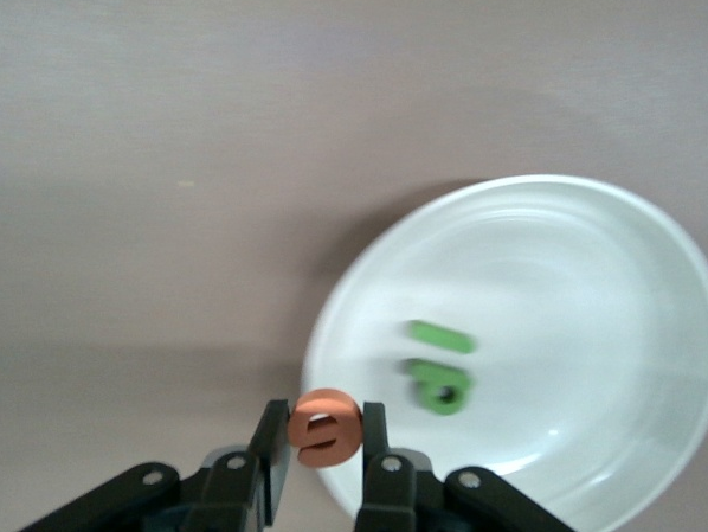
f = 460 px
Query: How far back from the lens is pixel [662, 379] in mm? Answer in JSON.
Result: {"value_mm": 230}
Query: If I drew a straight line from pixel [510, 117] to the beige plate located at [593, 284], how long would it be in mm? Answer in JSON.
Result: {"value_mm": 91}
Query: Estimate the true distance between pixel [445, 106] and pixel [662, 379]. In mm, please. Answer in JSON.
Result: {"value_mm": 176}
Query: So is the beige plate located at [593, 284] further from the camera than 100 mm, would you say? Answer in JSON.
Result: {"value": true}
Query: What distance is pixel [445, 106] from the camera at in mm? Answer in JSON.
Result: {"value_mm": 203}
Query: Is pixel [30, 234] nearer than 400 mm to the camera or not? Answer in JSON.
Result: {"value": true}
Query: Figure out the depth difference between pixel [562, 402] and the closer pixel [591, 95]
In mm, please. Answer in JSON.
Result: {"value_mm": 33}
